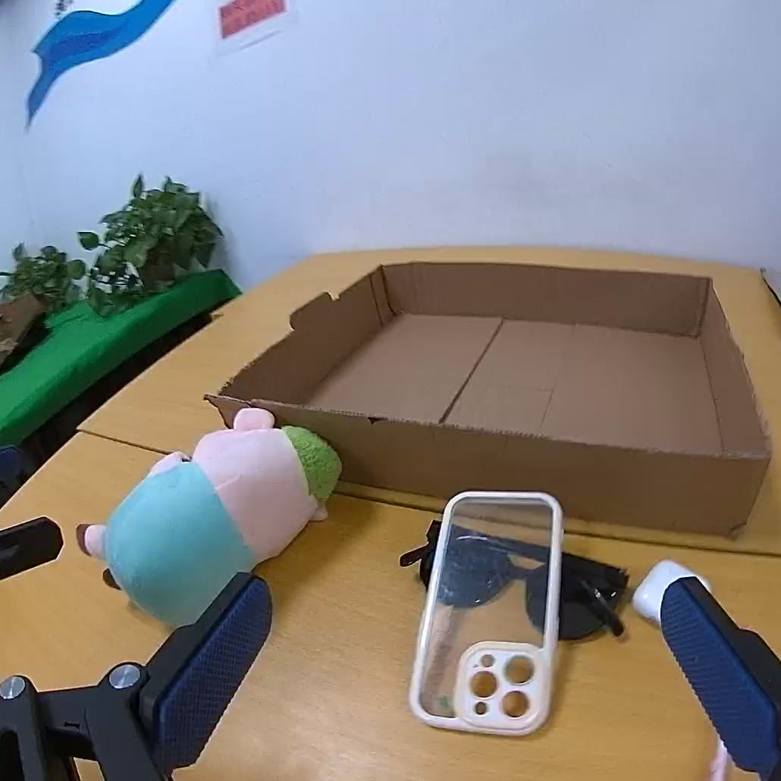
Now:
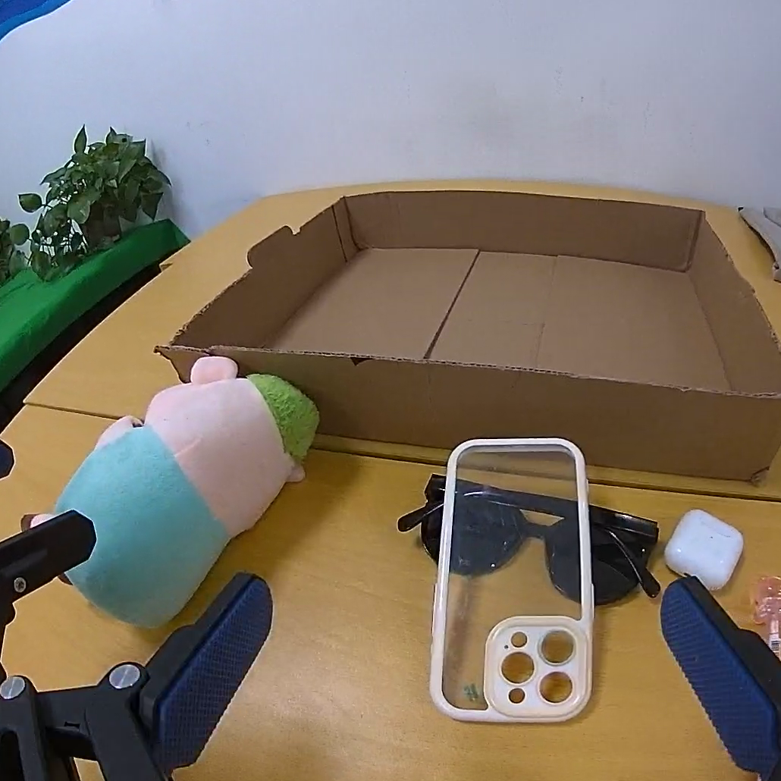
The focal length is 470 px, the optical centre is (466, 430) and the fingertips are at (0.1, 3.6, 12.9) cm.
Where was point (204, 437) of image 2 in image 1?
[241, 475]
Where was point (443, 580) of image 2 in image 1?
[429, 607]
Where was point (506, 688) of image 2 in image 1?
[473, 701]
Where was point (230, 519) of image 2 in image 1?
[259, 546]
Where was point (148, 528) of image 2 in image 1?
[189, 548]
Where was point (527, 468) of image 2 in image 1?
[515, 518]
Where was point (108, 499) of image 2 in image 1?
[157, 519]
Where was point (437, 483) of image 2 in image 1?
[436, 527]
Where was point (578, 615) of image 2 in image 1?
[540, 644]
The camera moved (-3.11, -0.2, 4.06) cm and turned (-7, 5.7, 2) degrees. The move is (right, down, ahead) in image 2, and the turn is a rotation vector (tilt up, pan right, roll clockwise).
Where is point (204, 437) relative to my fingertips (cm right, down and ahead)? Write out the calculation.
Same point in image 1: (241, 475)
Lens distortion: too large to triangulate
Depth: about 21.9 cm
Right of the camera: about -13.8 cm
Down from the camera: about 0.4 cm
From the fingertips = (right, down, depth) - fingertips = (-13.8, 0.4, 21.9) - (0.1, 3.6, 12.9) = (-13.9, -3.2, 9.0) cm
If I closed now, would that point be between the fingertips? no
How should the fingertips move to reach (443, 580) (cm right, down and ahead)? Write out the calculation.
Same point in image 1: (429, 607)
Lens distortion: small
Corrected for the turn = (429, 607) rotated by (7, -5.7, -2) degrees = (389, 548)
Shift in x = 389 - 443 = -54 px
Pixels from centre = 389 - 466 = -77 px
Depth = (focal length * move right - pixels from centre * move ahead) / shift = (470 * (-3.11) - (-77) * 4.06) / (-54) = (-1461.7 - (-312.62)) / (-54) = -1149.08 / (-54) = 21.3 cm
Right of the camera: about -1.1 cm
Down from the camera: about 7.1 cm
From the fingertips = (right, down, depth) - fingertips = (-1.1, 7.1, 21.3) - (0.1, 3.6, 12.9) = (-1.2, 3.5, 8.4) cm
If I closed now, would that point be between the fingertips? no
